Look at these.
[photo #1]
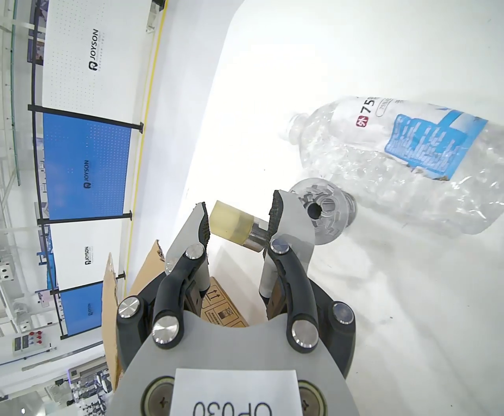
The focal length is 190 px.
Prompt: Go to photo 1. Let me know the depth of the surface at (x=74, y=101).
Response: 1.98 m.

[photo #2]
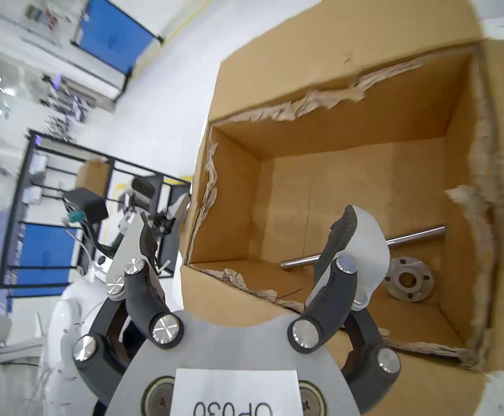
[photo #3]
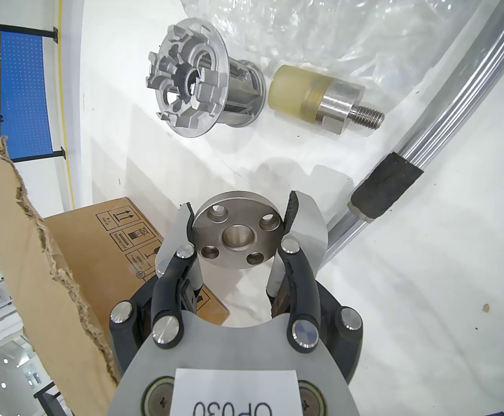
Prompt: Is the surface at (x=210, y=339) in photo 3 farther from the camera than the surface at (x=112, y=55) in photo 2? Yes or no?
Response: No.

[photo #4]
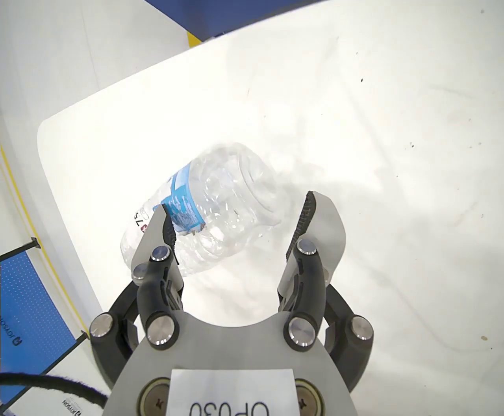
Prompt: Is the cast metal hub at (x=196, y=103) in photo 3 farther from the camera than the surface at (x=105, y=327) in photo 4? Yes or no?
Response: Yes.

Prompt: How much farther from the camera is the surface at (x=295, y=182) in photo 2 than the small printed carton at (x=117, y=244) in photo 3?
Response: 0.13 m.

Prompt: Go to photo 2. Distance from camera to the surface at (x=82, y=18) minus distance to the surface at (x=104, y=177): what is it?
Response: 1.48 m.

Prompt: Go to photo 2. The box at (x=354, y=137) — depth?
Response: 0.27 m.

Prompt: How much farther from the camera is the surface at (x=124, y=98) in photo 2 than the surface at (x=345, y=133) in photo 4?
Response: 3.48 m.

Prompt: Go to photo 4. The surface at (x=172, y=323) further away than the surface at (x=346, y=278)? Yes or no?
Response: No.

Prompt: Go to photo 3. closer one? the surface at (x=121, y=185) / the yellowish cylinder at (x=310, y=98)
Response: The yellowish cylinder at (x=310, y=98).

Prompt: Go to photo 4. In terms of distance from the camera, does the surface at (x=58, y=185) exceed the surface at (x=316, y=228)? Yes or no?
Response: Yes.

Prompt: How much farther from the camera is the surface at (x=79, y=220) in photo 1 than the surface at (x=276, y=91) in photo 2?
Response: 2.37 m.

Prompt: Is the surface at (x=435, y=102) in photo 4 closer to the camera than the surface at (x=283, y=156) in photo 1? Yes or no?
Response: Yes.

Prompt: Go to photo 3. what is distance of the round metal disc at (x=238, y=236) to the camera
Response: 0.11 m.

